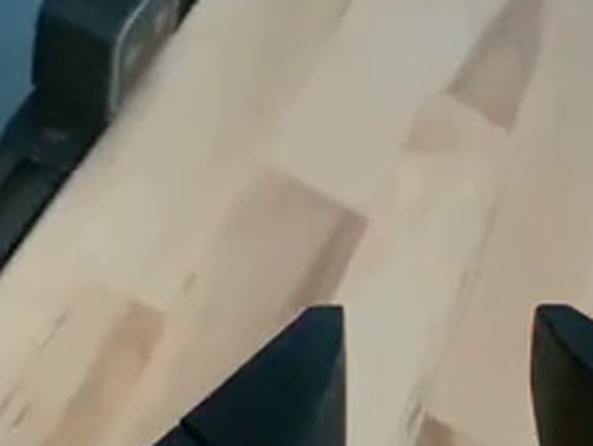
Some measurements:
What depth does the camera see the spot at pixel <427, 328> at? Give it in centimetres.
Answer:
~31.6 centimetres
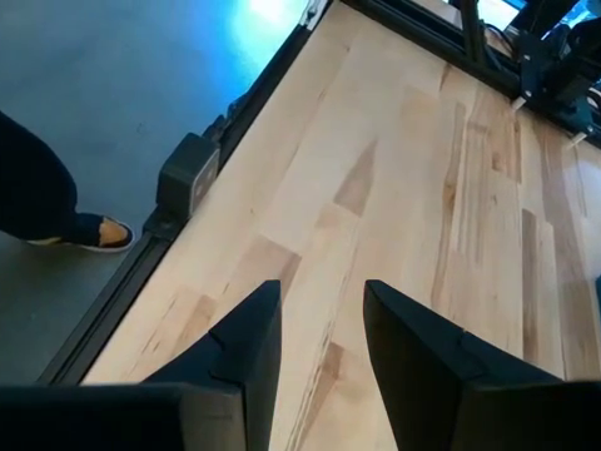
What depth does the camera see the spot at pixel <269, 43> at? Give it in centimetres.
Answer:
~188.8 centimetres
